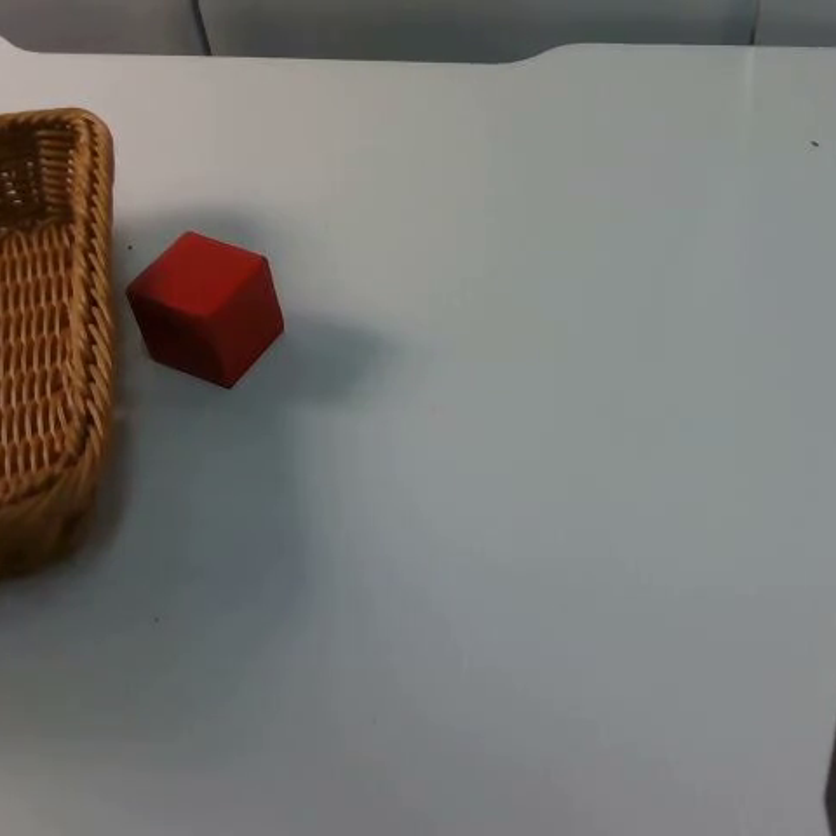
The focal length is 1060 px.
<question>Verify: width of the cube > 20 cm?
A. Yes
B. No</question>
<answer>B</answer>
<question>Say the depth of the cube.
A. 86.8 cm
B. 258.2 cm
C. 50.3 cm
D. 149.7 cm</question>
<answer>C</answer>
<question>Estimate how far the cube at x=206, y=307 lies from the basket at x=35, y=316 in the physical scene.
A. 10.9 cm
B. 7.8 cm
C. 5.6 cm
D. 15.4 cm</question>
<answer>A</answer>
